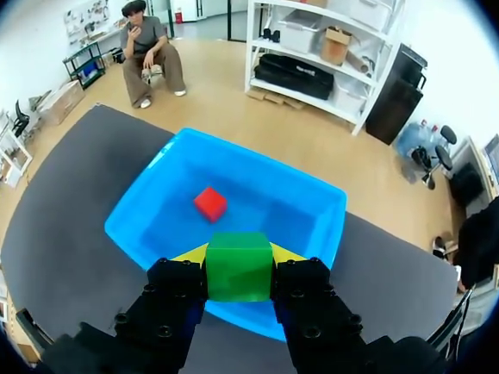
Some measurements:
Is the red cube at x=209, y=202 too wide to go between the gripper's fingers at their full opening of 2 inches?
no
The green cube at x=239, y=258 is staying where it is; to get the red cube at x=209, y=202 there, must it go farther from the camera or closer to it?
closer
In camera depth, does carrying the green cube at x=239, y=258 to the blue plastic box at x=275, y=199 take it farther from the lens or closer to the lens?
farther
